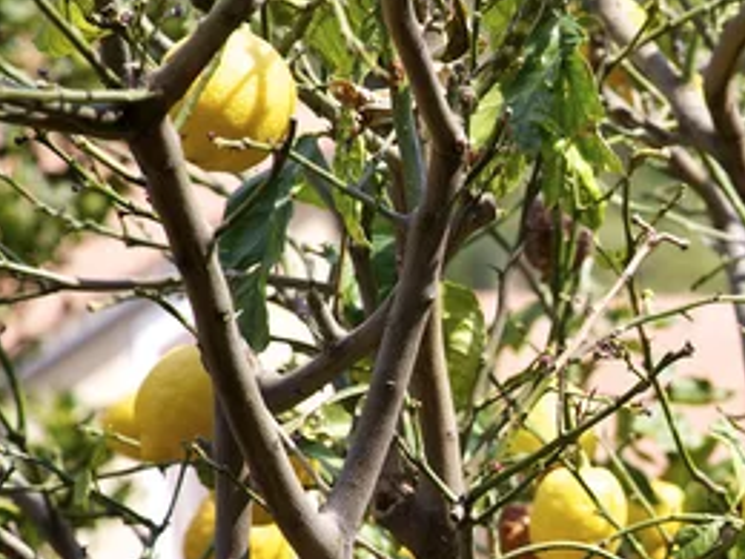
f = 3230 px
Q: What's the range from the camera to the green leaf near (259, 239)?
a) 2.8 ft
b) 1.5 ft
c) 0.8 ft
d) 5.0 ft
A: d
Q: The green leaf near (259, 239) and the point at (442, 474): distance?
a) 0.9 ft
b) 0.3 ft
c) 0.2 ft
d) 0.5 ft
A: d
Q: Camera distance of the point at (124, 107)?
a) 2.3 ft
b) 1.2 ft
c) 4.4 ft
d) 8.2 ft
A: c
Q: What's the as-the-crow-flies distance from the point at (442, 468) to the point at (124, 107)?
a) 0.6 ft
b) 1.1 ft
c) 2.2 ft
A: b
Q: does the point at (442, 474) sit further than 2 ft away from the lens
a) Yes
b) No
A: a
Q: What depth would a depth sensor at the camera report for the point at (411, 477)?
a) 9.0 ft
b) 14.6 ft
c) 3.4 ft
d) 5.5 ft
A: d
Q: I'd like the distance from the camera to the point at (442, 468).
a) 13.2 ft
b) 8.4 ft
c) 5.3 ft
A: c
